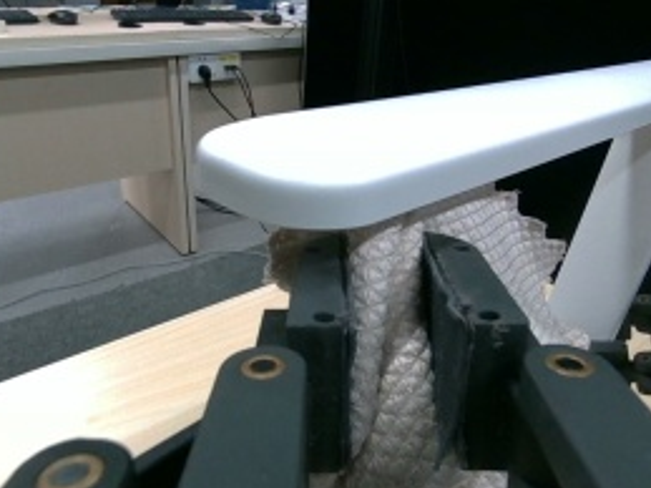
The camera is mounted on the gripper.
closest to lens, the crumpled white waffle-weave cloth located at x=398, y=355 or pixel x=147, y=41 - The crumpled white waffle-weave cloth located at x=398, y=355
camera depth of pixel x=237, y=61 - 1.7 m
which nearer pixel x=81, y=167 or pixel x=599, y=333 - Pixel x=599, y=333
distant one of pixel x=471, y=222, pixel x=114, y=192 - Pixel x=114, y=192
pixel x=147, y=41 ↔ pixel x=237, y=61 distance - 0.3 m
